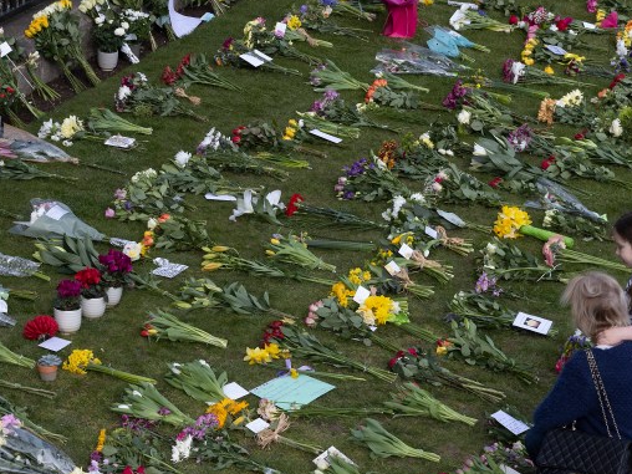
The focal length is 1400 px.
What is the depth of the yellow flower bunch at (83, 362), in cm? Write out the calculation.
Endpoints: (62, 362), (100, 362)
Physical size ≈ 18.9 cm
Apparent size = 100 - 62 = 38 px
Depth = focal length × physical size / apparent size = 1400 × 18.9 / 38 = 696.3 cm
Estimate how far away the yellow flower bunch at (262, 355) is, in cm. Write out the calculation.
Endpoints: (243, 360), (284, 349)
Physical size ≈ 21.2 cm
Apparent size = √((284 - 243)² + (360 - 349)²) = 42 px
Depth = focal length × physical size / apparent size = 1400 × 21.2 / 42 = 706.7 cm
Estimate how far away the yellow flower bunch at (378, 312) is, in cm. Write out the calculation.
Endpoints: (358, 310), (397, 310)
Physical size ≈ 21.0 cm
Apparent size = 397 - 358 = 39 px
Depth = focal length × physical size / apparent size = 1400 × 21.0 / 39 = 753.8 cm
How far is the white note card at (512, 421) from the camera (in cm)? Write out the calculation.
Endpoints: (491, 413), (526, 432)
Physical size ≈ 18.3 cm
Apparent size = √((526 - 491)² + (432 - 413)²) = 40 px
Depth = focal length × physical size / apparent size = 1400 × 18.3 / 40 = 640.5 cm
